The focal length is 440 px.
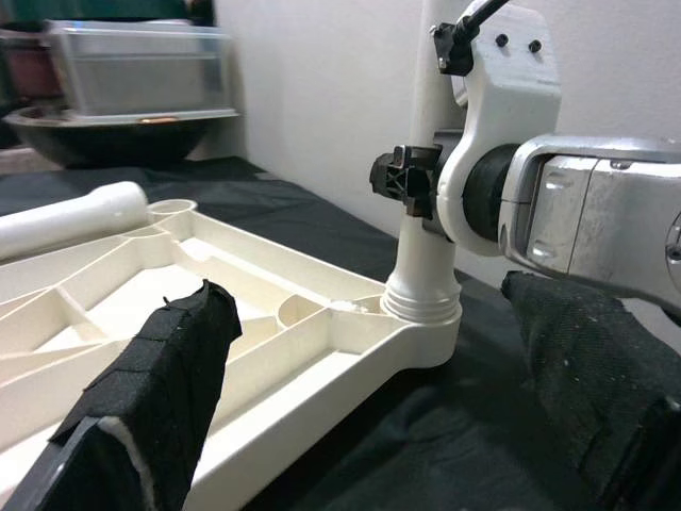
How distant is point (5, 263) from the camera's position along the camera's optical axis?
36.7cm

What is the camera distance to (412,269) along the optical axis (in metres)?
0.294

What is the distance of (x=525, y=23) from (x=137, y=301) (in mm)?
338

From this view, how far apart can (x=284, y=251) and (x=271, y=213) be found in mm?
205

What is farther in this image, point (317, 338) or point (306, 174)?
point (306, 174)

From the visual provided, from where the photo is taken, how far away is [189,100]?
81.0 centimetres

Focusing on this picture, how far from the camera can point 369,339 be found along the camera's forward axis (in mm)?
305

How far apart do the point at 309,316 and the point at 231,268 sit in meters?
0.124

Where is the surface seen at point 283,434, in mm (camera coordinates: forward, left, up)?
(223, 32, -91)

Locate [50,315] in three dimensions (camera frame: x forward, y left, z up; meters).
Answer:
(0.320, 0.218, -0.044)

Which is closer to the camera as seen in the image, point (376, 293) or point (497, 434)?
point (497, 434)

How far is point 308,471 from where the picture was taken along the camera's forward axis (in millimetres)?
234

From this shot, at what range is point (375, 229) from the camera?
1.856ft

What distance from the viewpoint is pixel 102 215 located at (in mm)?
410

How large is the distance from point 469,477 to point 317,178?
52.0cm

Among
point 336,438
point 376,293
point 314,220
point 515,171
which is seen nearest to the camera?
point 515,171

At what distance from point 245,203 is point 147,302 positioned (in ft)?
0.961

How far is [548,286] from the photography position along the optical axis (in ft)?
0.299

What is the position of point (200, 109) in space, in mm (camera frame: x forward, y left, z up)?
(824, 275, 278)

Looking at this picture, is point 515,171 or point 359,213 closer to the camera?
point 515,171

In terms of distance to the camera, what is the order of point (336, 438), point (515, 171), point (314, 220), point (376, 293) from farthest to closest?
point (314, 220) > point (376, 293) > point (336, 438) > point (515, 171)

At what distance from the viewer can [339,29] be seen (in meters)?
0.557

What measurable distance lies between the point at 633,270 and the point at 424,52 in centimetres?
16.1
